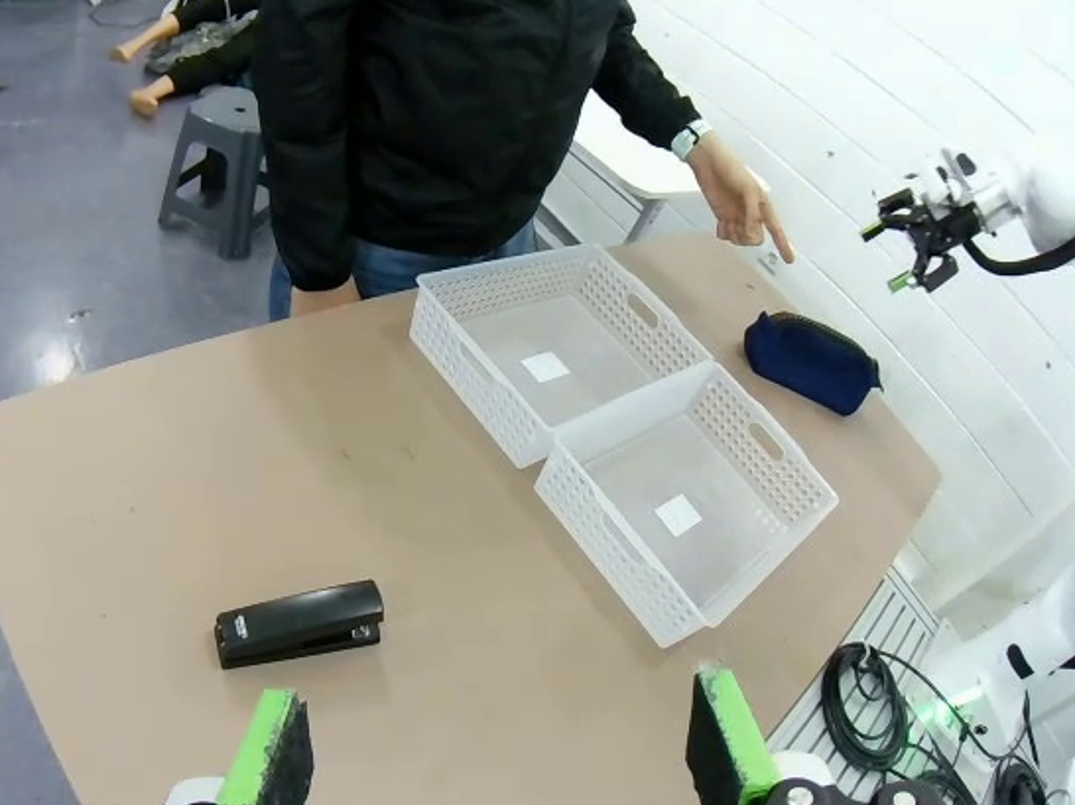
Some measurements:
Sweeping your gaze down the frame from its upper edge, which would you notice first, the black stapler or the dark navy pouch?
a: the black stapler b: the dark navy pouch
b

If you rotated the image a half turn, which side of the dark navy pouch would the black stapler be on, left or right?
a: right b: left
a

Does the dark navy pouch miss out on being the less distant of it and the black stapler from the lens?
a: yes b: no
a

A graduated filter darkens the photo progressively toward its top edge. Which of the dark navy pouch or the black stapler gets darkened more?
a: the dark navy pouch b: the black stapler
a

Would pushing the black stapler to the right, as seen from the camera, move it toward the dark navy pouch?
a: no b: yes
b

